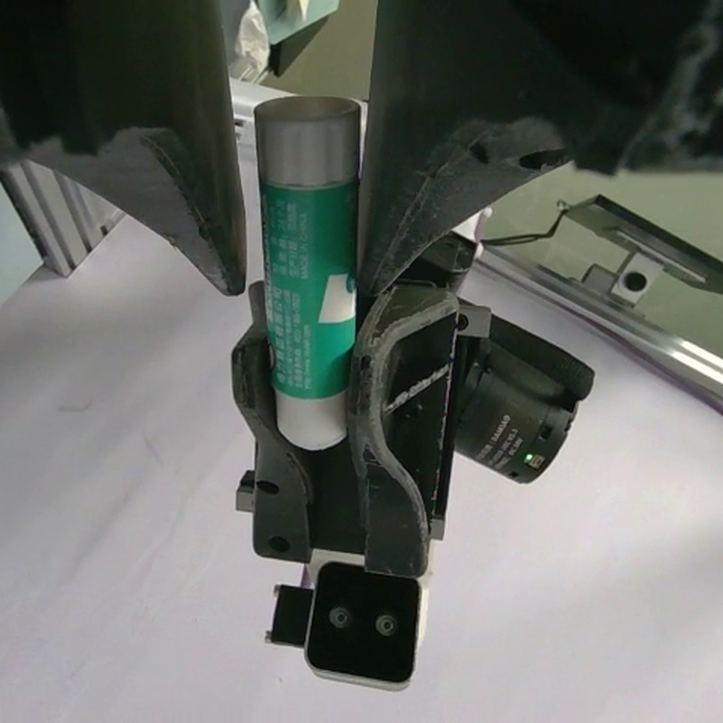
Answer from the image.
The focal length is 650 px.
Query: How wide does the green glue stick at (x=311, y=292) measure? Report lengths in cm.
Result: I'd say 1.7 centimeters.
